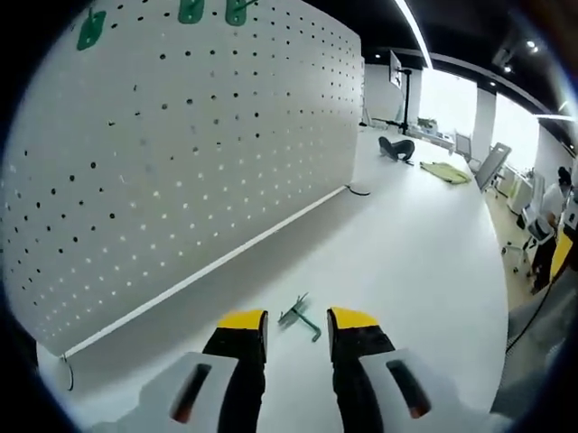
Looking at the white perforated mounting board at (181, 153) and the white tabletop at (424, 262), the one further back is the white tabletop.
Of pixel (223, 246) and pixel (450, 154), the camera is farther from pixel (450, 154).
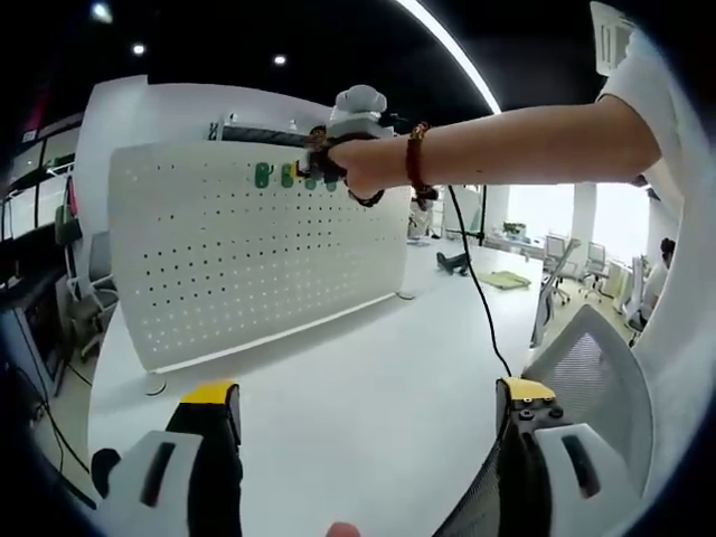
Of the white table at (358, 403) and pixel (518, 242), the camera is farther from pixel (518, 242).
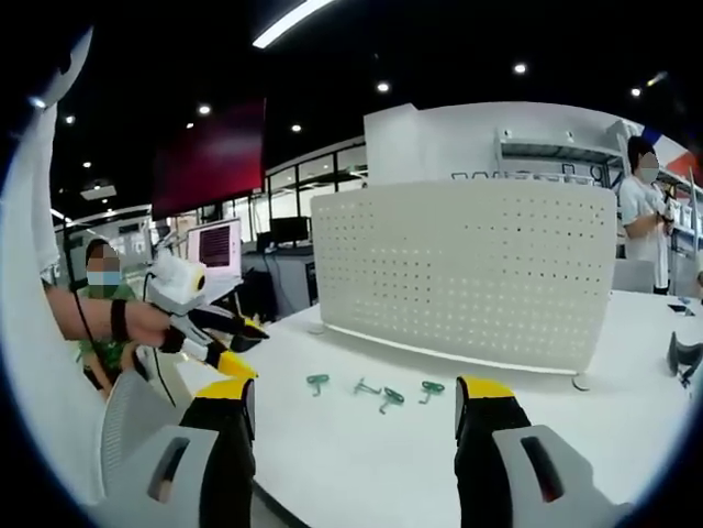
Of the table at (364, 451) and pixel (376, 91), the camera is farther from pixel (376, 91).
